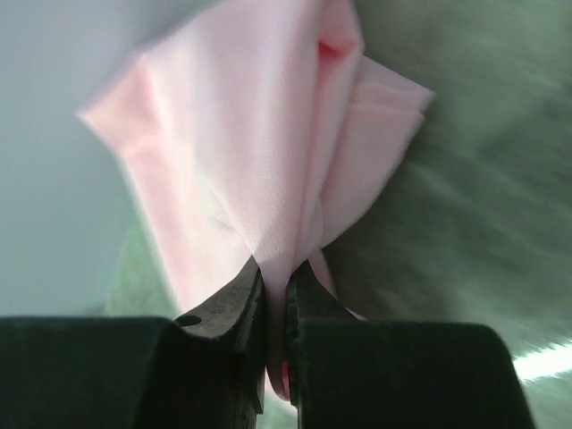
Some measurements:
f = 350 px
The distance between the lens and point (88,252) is 0.409 m.
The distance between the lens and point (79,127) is 0.251 m.
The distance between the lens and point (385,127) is 0.135 m.
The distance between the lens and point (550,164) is 0.108 m.
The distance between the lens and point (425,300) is 0.150 m.
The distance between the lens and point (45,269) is 0.394 m.
